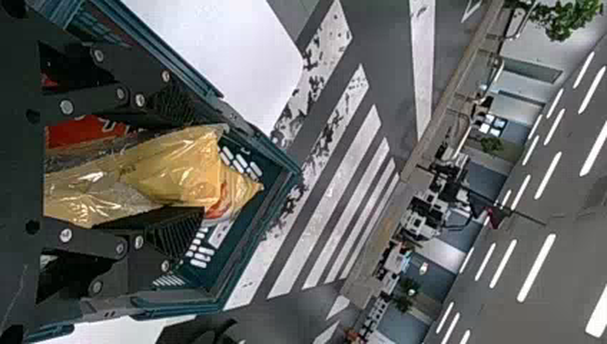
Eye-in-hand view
Which is closer to where the photo was taken from, point (x=344, y=66) or point (x=361, y=215)?
point (x=344, y=66)
Estimate the distance from the camera to point (x=538, y=70). Answer in meters. A rough figure will do.
11.5
Calculate the distance from point (x=344, y=66) to point (x=308, y=318). Answer in meters. A rough figure will do.
4.2
Determine the distance from point (x=305, y=195) to point (x=141, y=324). Answer in meters. A rough figure will do.
2.3
Out of point (x=308, y=318) and point (x=305, y=195), which is closer in?
point (x=305, y=195)
